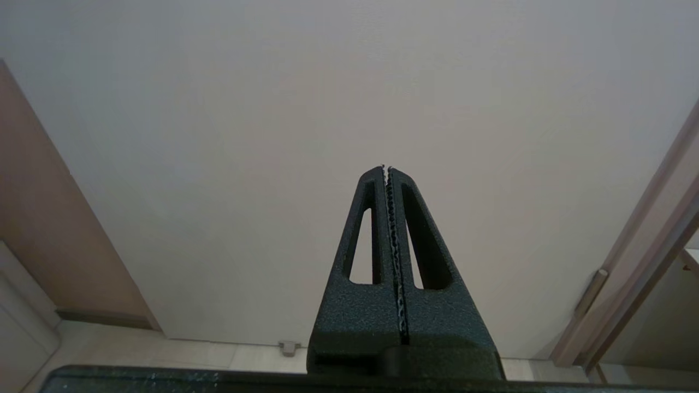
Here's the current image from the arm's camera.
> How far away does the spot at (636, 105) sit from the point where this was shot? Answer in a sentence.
The distance between the lens and the spot at (636, 105) is 42.6 cm.
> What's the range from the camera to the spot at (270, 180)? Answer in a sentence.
The range from the camera to the spot at (270, 180) is 55.6 cm.
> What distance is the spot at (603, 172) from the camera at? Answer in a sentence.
From the lens, the spot at (603, 172) is about 48.5 cm away.
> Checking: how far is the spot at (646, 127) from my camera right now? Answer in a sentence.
The z-distance from the camera to the spot at (646, 127) is 44.1 cm.
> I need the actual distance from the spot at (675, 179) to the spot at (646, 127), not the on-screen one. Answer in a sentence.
The spot at (646, 127) lies at a distance from the spot at (675, 179) of about 9.2 cm.
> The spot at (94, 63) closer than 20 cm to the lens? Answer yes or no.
no
